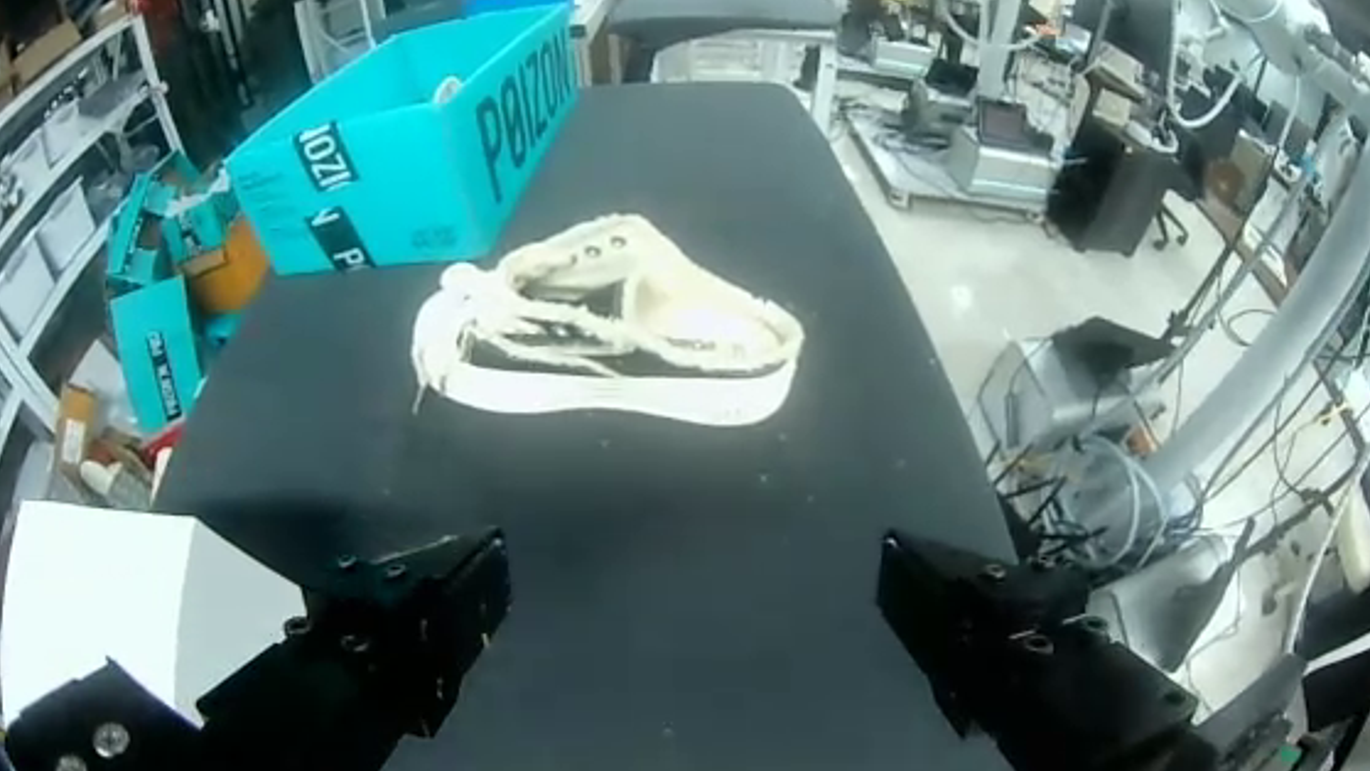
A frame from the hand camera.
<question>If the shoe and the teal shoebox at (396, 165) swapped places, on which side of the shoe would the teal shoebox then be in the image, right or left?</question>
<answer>right</answer>
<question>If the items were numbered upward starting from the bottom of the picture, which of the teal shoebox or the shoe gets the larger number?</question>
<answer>the teal shoebox</answer>
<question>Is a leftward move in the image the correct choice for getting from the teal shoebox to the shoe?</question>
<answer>no</answer>
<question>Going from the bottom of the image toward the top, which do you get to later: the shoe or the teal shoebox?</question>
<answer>the teal shoebox</answer>
